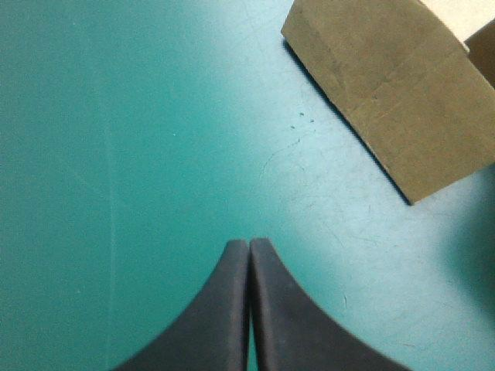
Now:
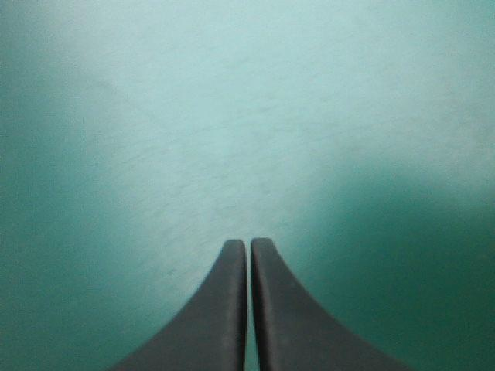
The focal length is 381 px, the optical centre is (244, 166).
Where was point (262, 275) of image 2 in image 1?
on the gripper
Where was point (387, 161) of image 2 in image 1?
out of view
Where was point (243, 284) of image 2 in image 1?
on the gripper
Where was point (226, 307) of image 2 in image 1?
on the gripper
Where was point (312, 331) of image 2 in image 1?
on the gripper
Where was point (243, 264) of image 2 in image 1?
on the gripper
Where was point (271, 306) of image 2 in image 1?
on the gripper
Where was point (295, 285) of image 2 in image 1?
on the gripper
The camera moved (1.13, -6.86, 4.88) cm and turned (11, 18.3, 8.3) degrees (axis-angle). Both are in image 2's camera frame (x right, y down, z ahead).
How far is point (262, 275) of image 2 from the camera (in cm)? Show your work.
In image 1: it moves with the camera, so can't triangulate
Depth by eye ≈ 9.2 cm
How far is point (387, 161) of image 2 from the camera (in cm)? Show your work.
In image 1: out of view, so can't triangulate
Depth by eye ≈ 32.3 cm
